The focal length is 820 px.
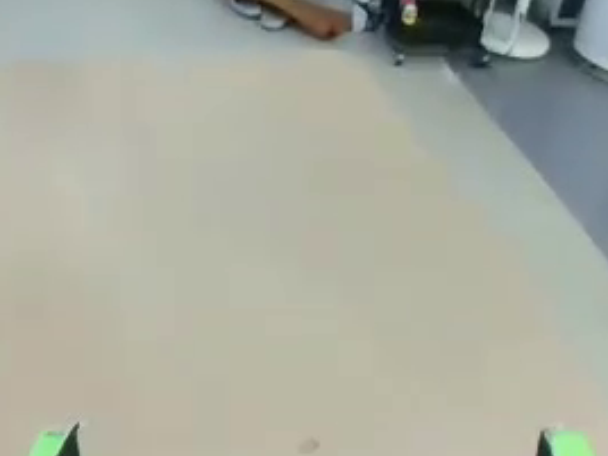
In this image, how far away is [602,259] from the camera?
2.25 meters

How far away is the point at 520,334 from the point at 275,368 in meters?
0.21

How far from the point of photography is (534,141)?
2.72 metres

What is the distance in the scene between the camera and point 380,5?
308.1 centimetres

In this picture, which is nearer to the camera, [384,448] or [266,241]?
[384,448]

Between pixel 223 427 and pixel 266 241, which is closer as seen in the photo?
pixel 223 427

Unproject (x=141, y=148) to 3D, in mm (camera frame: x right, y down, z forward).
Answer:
(-164, -80, 819)

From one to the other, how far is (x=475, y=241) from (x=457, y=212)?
47 millimetres

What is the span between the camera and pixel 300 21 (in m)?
3.09

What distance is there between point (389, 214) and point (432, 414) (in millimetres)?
242

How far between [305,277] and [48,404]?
24.5 centimetres

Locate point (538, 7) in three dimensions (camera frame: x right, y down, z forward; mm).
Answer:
(1043, -967, 3454)

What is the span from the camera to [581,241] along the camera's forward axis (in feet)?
7.53

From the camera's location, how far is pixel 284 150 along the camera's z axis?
0.85 metres

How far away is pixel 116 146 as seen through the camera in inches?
32.23

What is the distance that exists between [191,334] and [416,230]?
0.830 ft

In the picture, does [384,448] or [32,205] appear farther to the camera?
[32,205]

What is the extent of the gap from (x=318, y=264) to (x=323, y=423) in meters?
0.17

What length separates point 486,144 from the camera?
2650mm

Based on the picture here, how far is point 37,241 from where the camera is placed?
687 millimetres

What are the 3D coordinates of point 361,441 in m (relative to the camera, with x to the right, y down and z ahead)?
(0.041, 0.150, 0.568)
